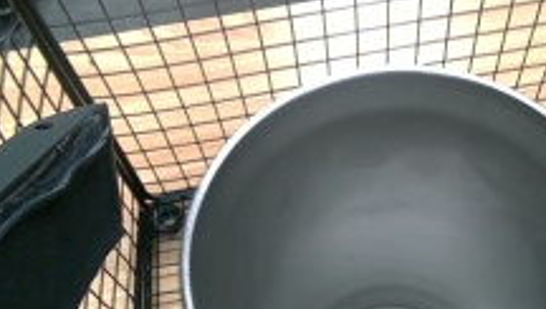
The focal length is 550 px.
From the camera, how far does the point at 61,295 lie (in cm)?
7.7

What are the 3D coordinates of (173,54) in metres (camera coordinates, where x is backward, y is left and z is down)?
(-0.355, 0.063, -0.064)

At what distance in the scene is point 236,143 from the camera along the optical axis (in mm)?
122

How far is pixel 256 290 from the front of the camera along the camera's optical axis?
0.454ft

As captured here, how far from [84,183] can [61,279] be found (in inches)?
0.52

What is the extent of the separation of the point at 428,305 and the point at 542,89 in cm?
18.8

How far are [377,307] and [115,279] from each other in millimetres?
136

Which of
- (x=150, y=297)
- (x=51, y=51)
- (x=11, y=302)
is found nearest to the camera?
(x=11, y=302)

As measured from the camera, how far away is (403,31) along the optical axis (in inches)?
13.34

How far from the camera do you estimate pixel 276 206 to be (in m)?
0.14

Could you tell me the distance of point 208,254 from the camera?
0.12 m

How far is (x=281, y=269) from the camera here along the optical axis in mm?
148

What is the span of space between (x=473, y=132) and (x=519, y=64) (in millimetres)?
207

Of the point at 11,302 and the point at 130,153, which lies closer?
the point at 11,302

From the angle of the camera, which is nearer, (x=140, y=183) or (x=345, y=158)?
(x=345, y=158)

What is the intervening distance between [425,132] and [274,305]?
5.9cm

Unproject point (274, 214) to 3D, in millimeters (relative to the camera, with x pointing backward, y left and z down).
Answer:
(-142, -1, 15)

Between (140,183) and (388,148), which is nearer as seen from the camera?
(388,148)

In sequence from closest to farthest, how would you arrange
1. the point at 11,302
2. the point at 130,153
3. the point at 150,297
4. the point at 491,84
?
the point at 11,302 → the point at 491,84 → the point at 150,297 → the point at 130,153

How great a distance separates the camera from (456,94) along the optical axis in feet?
0.41

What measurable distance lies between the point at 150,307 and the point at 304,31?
19.3cm

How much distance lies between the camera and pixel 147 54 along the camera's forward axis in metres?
0.36

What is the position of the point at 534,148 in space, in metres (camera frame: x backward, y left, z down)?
(-0.119, -0.059, -0.001)
